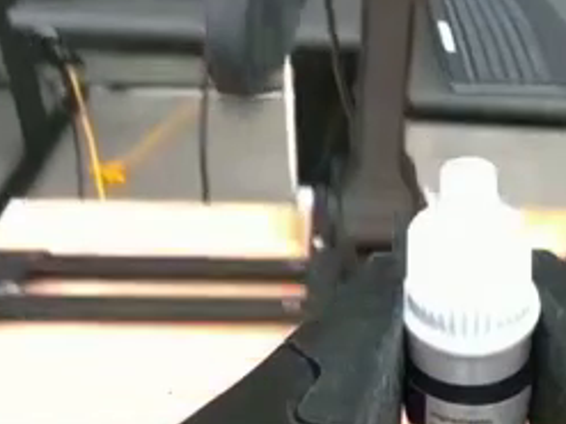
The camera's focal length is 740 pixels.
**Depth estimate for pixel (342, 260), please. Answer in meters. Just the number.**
0.725

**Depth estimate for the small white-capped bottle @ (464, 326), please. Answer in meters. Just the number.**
0.087

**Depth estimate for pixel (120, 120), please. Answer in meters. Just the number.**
2.574

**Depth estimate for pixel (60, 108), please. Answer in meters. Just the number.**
2.595

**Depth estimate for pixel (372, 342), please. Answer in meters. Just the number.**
0.077

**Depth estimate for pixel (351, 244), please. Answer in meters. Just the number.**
0.656

